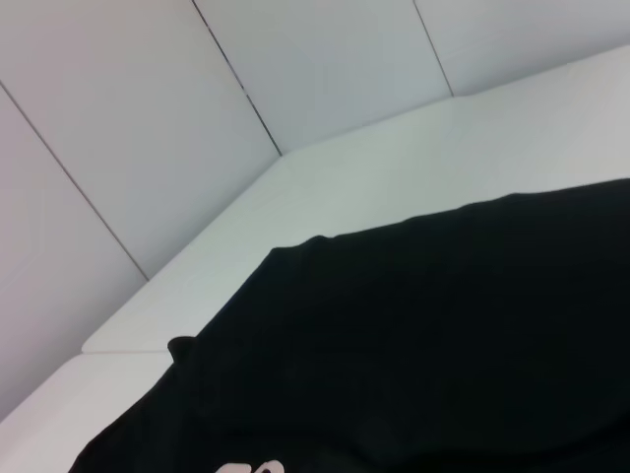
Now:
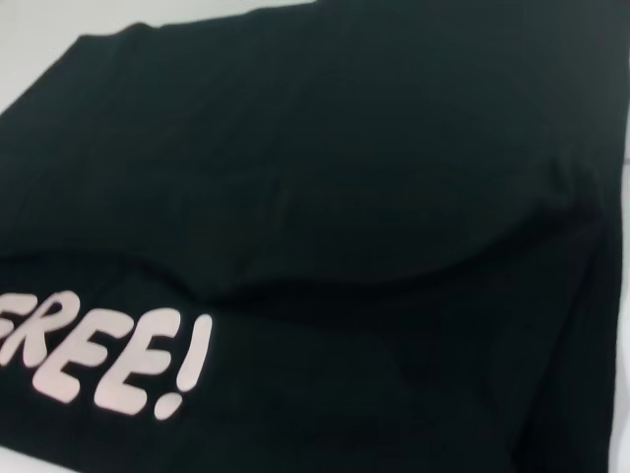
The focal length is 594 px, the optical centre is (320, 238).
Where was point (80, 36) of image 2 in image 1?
[272, 249]
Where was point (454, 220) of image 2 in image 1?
[596, 397]
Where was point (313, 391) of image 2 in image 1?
out of view
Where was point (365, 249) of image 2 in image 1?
[519, 424]
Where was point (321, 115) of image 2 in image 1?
[471, 305]
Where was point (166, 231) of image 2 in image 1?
[349, 409]
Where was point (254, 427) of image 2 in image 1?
out of view
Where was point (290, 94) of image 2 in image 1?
[444, 288]
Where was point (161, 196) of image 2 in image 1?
[343, 379]
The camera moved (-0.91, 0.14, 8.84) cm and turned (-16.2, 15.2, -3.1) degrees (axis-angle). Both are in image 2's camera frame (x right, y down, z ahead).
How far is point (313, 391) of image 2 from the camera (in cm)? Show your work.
In image 1: out of view, so can't triangulate
Depth ≈ 25.5 cm
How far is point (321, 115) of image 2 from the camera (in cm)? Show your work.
In image 1: (471, 305)
Lens distortion: small
Without the rotation = (471, 305) rotated by (16.2, -15.2, 3.1) degrees = (311, 139)
Shift in y = 139 − 115 = 24 px
Pixels from centre = 139 − 238 = -99 px
Depth = (focal length × move down − pixels from centre × move ahead) ÷ shift = (594 × 0.14 − (-99) × 8.84) ÷ 24 = (83.16 − (-875.16)) ÷ 24 = 958.32 ÷ 24 = 39.9 cm
